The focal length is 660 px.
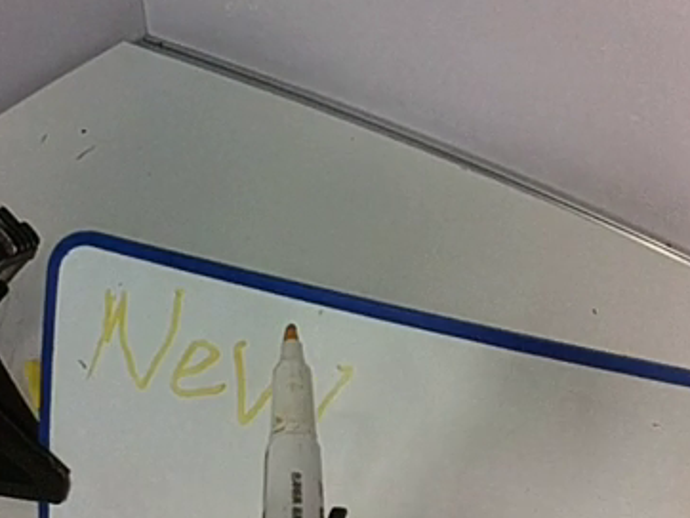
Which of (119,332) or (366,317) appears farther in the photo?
(119,332)

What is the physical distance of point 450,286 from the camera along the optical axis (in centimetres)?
50.2

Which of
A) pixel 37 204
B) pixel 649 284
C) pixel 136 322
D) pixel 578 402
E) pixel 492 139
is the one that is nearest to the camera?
pixel 578 402

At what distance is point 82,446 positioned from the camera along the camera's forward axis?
0.27 m

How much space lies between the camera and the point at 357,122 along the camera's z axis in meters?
0.69

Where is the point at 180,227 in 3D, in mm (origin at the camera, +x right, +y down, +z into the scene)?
(-138, -26, 540)

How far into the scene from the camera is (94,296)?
0.828ft

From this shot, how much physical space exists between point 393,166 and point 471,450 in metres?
0.40

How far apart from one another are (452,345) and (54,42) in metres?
0.68

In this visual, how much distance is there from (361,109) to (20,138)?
1.209 ft

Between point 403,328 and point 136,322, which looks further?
point 136,322

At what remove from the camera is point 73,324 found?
0.26 m

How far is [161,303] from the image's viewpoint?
24.7 centimetres

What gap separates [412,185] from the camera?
582mm

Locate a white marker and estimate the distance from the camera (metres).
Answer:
(294, 475), 0.097 metres

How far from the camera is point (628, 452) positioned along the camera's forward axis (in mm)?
220

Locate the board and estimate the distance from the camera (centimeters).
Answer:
(513, 513), 23.2 centimeters

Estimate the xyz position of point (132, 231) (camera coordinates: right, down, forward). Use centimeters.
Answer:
(-18.0, -2.3, 53.6)

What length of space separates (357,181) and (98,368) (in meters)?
0.37
